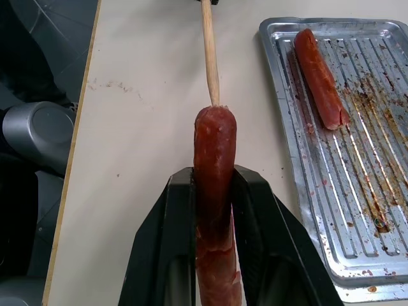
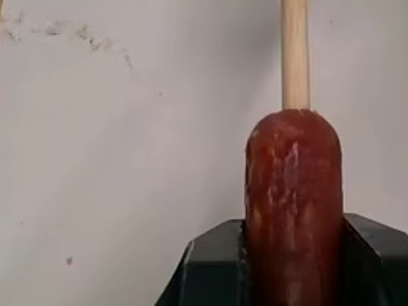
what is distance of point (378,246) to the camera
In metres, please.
0.076 metres
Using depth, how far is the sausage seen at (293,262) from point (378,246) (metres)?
0.012 metres
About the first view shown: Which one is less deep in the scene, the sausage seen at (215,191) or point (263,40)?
the sausage seen at (215,191)
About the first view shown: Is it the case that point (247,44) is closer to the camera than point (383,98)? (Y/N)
N
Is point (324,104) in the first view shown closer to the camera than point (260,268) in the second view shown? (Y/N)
N
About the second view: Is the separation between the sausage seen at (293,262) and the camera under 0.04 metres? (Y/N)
N
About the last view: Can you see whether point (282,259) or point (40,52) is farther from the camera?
point (40,52)
